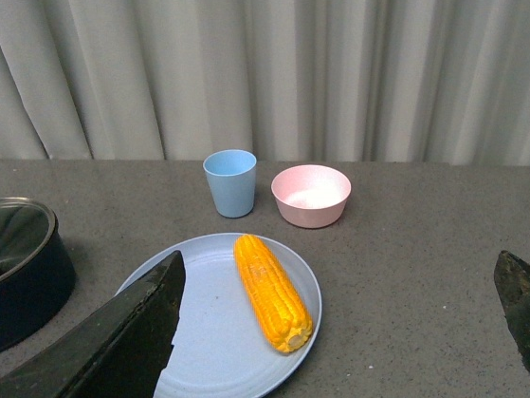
**Grasp planning: width of the corn seen at (271, 292)?
a) 4.7 centimeters b) 9.1 centimeters c) 17.8 centimeters**
a

**Let me know the depth of the plate seen at (208, 332).
a) 39.7 centimeters b) 18.4 centimeters**
a

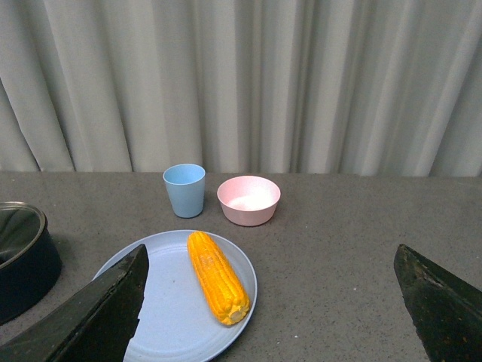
**Let me know the depth of the corn seen at (217, 275).
a) 38.7 centimeters b) 23.3 centimeters**
a

